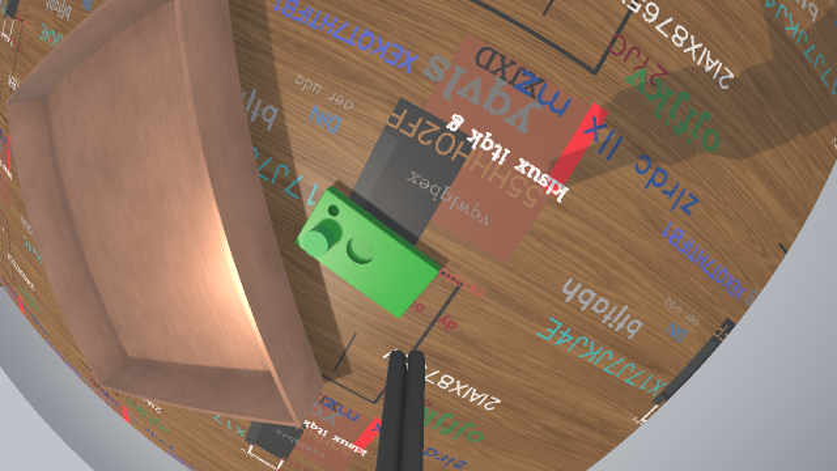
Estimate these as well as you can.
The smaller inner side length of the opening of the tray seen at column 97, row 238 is 29.7 cm.
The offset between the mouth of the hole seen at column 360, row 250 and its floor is 0.4 cm.
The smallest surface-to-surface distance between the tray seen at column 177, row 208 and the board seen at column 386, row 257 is 2.1 cm.
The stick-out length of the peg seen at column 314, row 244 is 1.2 cm.
